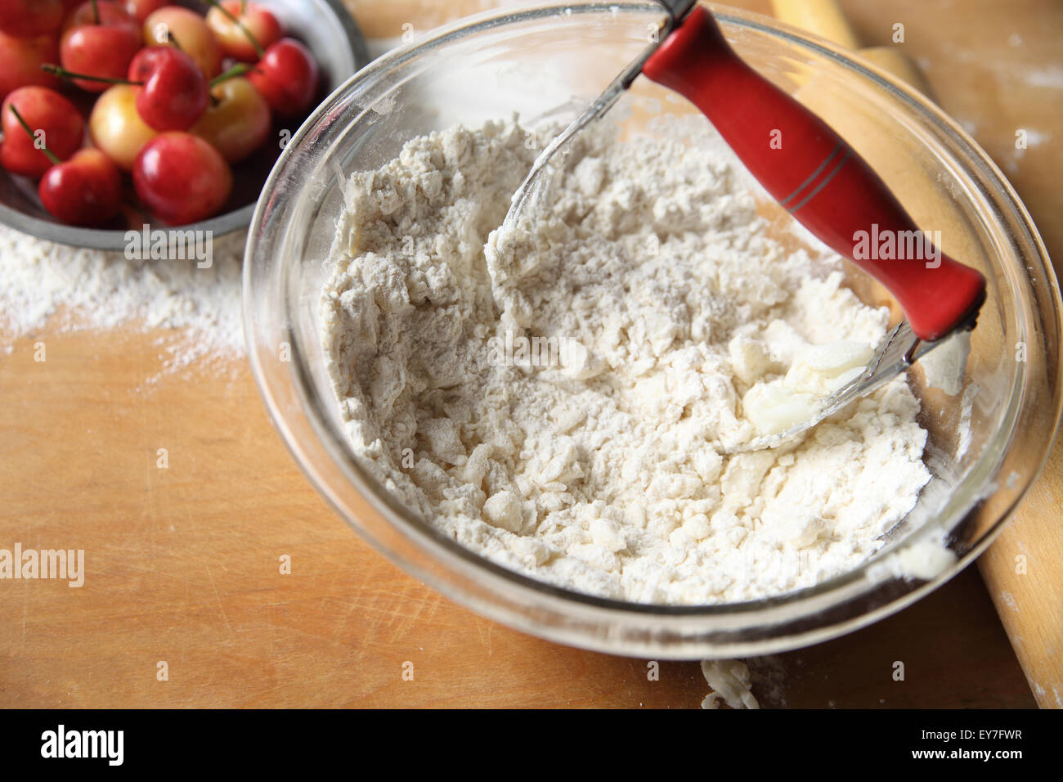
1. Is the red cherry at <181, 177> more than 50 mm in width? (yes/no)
No
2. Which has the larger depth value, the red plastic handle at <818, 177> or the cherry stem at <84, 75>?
cherry stem
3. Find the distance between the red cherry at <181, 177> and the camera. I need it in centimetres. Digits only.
31.1
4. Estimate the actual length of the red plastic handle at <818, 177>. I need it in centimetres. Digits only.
8.9
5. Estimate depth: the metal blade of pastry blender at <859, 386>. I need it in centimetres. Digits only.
26.0
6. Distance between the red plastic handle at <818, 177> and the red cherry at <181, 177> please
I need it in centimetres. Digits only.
18.0
